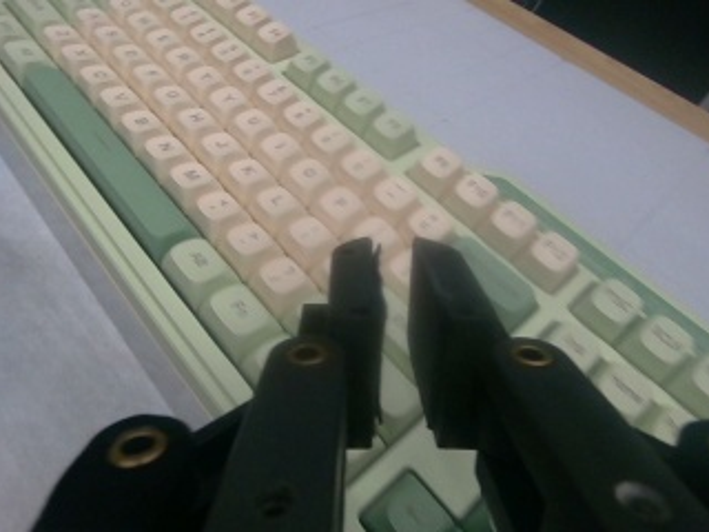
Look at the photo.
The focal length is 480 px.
From the camera, how far is pixel 131,34, in centimeters?
=> 23.5
How far away from the viewer does pixel 275,322 sit, in centimeters?
=> 15.3
Are the camera and pixel 289,96 separated by more than 38 cm? Yes or no?
=> no
How far off is pixel 395,47 from whoever took this picture, in centimeters?
=> 32.8
Check whether pixel 512,80 lies at a greater depth than pixel 424,158. Yes or no?
=> yes
Can you estimate how far pixel 131,34 is from pixel 289,96, in centimeters?
=> 9.2
What distance separates pixel 158,205 from the camera, in centimeters?
=> 17.0
